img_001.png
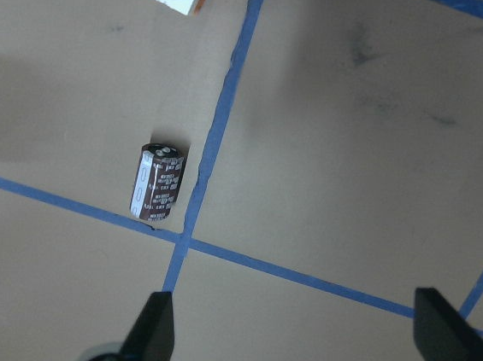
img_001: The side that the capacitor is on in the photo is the left.
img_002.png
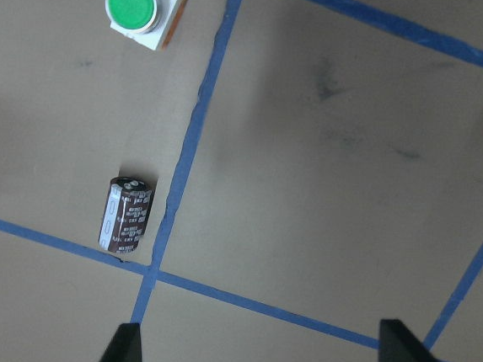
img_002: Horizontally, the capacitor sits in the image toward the left.
